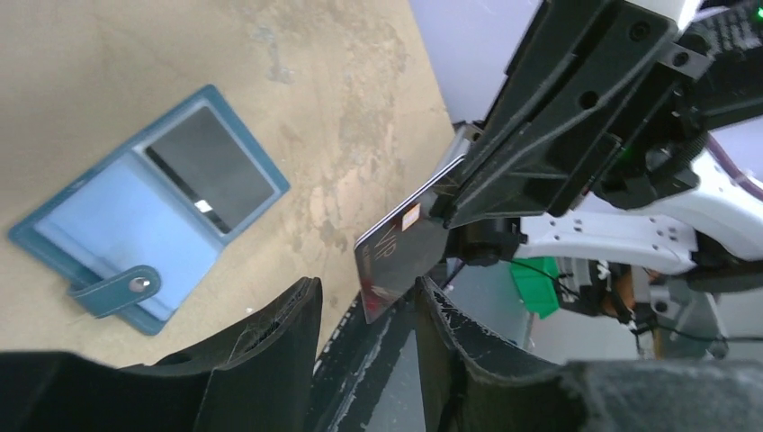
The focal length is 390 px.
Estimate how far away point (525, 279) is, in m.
0.921
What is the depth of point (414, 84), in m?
0.618
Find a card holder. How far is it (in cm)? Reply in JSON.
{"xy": [133, 231], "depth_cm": 25.1}
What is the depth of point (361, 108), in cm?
49.2
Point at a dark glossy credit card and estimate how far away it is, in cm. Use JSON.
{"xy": [401, 247], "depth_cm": 15.3}
